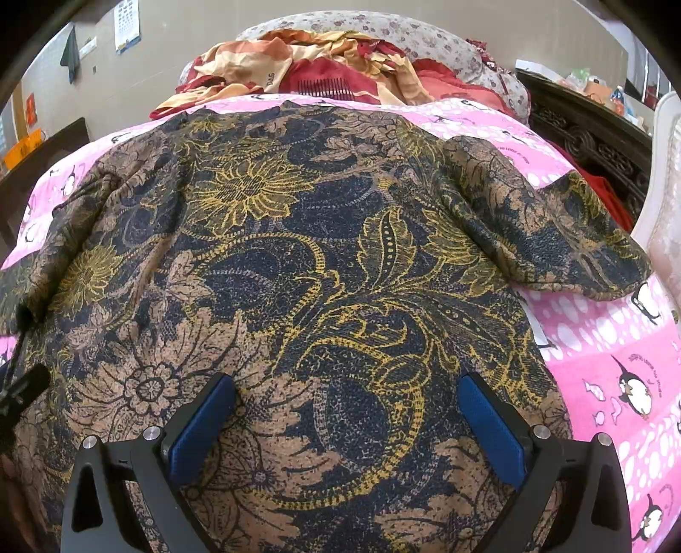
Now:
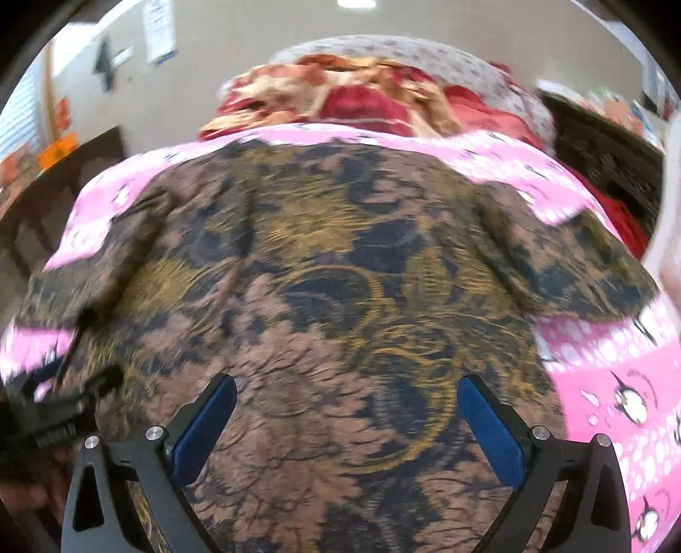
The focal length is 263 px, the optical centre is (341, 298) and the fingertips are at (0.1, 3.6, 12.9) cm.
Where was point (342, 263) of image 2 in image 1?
[279, 231]
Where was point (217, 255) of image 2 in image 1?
[145, 234]
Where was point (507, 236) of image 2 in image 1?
[486, 196]
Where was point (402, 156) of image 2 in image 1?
[360, 115]
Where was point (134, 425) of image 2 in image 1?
[59, 436]
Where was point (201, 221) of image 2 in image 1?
[137, 199]
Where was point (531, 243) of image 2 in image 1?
[518, 202]
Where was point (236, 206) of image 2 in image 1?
[171, 177]
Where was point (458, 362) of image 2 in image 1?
[428, 359]
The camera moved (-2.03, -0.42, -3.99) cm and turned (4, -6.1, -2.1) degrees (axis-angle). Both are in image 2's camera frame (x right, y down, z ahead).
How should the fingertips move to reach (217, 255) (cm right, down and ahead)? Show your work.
In image 1: (145, 234)
Lens distortion: too large to triangulate
Estimated depth ≈ 20.9 cm
Right of the camera ≈ -10.9 cm
Down from the camera ≈ -3.8 cm
From the fingertips = (right, down, depth) - fingertips = (-10.9, -3.8, 20.9) - (0.1, 3.6, 12.9) = (-11.0, -7.4, 8.0) cm
Between the fingers? no
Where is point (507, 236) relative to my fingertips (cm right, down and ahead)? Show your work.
In image 1: (486, 196)
Lens distortion: too large to triangulate
Estimated depth ≈ 17.9 cm
Right of the camera ≈ 13.4 cm
Down from the camera ≈ -5.1 cm
From the fingertips = (right, down, depth) - fingertips = (13.4, -5.1, 17.9) - (0.1, 3.6, 12.9) = (13.3, -8.7, 5.0) cm
Between the fingers? no
